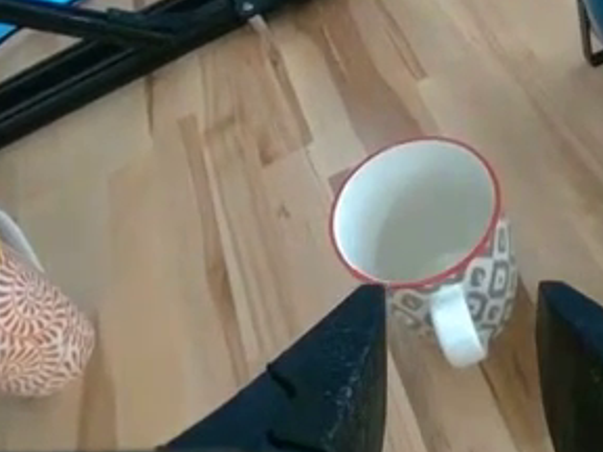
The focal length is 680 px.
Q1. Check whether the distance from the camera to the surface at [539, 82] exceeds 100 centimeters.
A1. No

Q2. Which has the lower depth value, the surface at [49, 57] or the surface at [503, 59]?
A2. The surface at [503, 59]

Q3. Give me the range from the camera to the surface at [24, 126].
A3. 67.7 centimeters

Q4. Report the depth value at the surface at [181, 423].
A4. 43.9 centimeters

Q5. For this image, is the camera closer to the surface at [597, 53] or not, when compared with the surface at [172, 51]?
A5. Yes

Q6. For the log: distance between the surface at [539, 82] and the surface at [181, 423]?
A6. 32.8 centimeters

